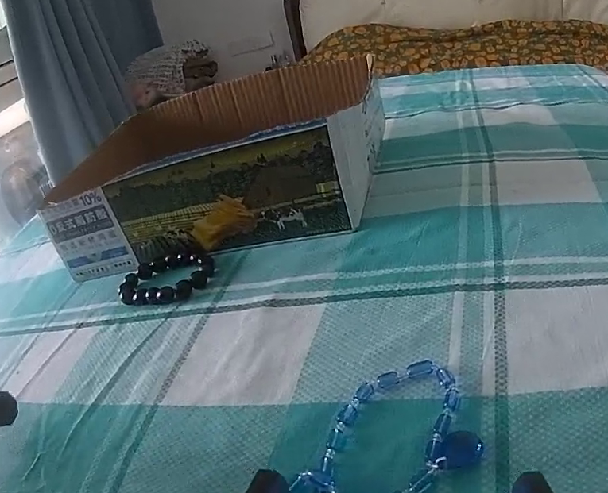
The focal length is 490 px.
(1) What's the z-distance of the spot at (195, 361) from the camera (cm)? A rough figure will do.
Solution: 27 centimeters
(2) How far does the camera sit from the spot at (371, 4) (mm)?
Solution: 2177 millimeters
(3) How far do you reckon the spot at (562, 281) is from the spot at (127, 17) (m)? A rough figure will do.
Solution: 2.83 meters
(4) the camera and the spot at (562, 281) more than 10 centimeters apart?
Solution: yes
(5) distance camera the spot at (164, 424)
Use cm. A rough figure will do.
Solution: 23 centimeters
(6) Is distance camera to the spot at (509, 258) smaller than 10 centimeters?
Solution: no
